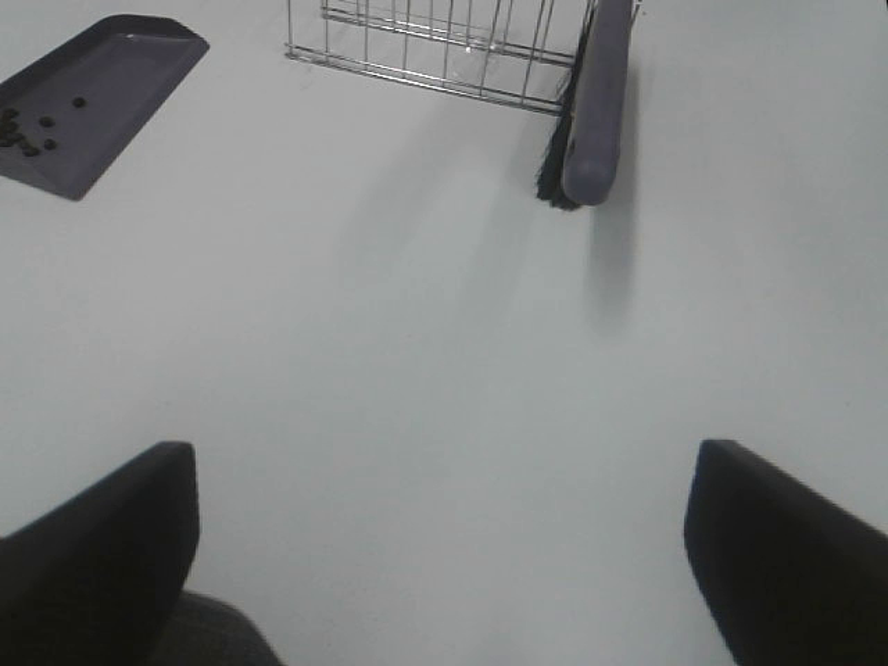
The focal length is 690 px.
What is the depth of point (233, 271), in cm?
46.9
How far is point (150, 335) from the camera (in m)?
0.430
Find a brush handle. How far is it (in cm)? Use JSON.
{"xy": [593, 144], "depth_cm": 35.8}
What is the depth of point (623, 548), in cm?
36.9
